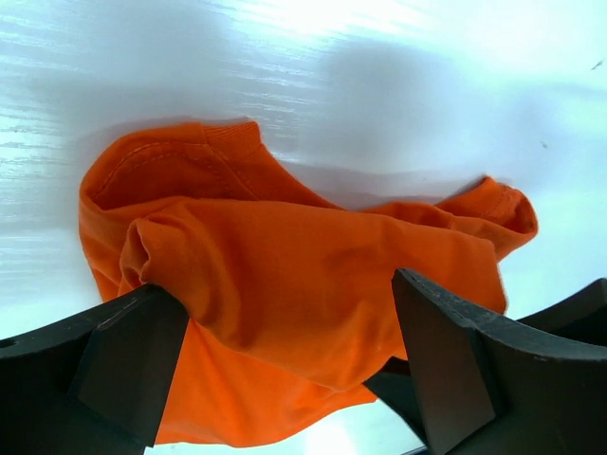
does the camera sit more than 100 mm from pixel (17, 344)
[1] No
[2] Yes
[1] No
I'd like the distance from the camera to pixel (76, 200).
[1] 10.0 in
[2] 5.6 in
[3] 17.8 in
[2] 5.6 in
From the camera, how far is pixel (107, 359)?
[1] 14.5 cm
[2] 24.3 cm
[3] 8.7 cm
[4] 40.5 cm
[3] 8.7 cm
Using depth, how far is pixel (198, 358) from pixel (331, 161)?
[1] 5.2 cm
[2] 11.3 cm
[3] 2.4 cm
[2] 11.3 cm
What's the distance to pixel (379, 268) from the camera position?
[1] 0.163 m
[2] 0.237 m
[1] 0.163 m
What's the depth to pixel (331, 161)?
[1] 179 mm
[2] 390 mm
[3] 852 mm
[1] 179 mm
